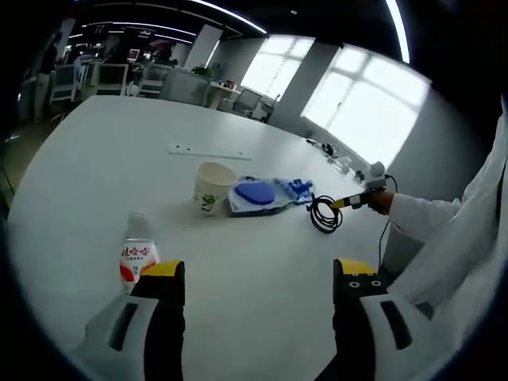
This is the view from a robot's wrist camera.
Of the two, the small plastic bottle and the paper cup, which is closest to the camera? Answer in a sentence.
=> The nearer to the camera, of the small plastic bottle and the paper cup, is the small plastic bottle.
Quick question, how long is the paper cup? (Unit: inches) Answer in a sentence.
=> The longest visible dimension of the paper cup is 3.6 inches.
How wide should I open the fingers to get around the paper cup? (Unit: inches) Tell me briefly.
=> The true width of the paper cup is 2.4 inches.
